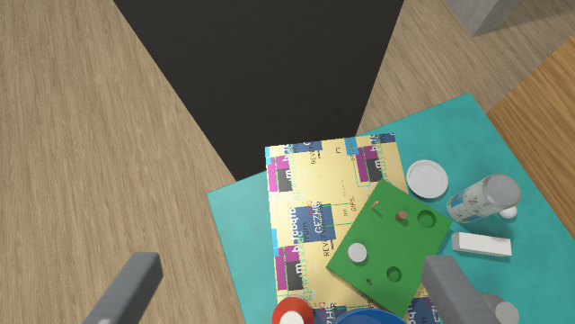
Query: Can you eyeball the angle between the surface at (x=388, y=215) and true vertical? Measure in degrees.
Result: approx. 90°
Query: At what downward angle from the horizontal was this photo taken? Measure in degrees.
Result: approx. 69°
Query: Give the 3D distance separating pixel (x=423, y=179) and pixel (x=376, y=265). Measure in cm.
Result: approx. 19.4 cm
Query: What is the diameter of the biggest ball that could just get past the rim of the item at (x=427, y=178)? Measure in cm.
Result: approx. 6.8 cm
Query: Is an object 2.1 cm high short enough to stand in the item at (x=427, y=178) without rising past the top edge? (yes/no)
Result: no
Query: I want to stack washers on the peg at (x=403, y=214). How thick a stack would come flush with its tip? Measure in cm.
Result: approx. 2.5 cm
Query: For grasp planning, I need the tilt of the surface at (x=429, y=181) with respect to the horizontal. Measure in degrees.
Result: approx. 0°
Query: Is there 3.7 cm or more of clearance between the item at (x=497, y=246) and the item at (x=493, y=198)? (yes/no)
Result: no
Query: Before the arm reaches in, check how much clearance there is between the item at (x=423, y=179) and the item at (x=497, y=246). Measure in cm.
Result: approx. 6.8 cm
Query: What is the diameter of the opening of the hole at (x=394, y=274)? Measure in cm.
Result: approx. 2.5 cm
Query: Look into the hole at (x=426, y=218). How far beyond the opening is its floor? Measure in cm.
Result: approx. 1.6 cm
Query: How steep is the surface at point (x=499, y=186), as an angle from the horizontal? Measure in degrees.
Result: approx. 0°
